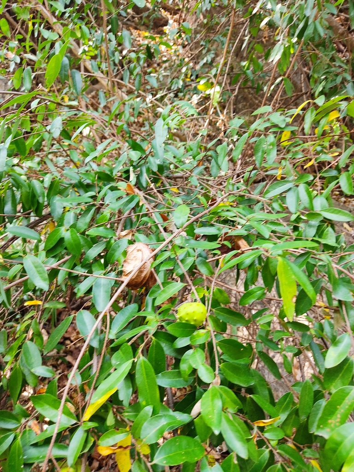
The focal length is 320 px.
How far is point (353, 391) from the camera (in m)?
0.304
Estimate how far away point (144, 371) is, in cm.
36.1
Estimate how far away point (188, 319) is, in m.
0.392
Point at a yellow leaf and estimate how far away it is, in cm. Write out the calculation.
Pixel: (287, 287)
Opposite edges: (282, 257), (291, 321)
Size in the image = sqrt((291 - 282)^2 + (321 - 257)^2) = 65 px
Actual size ≈ 6.9 cm
Depth = focal length * actual size / size in the image = 320 * 6.9 / 65 = 34.0 cm
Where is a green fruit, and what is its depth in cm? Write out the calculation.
Pixel: (192, 313)
Opposite edges: (177, 312), (206, 314)
Size in the image = sqrt((206 - 177)^2 + (314 - 312)^2) = 29 px
Actual size ≈ 3.6 cm
Depth = focal length * actual size / size in the image = 320 * 3.6 / 29 = 39.7 cm
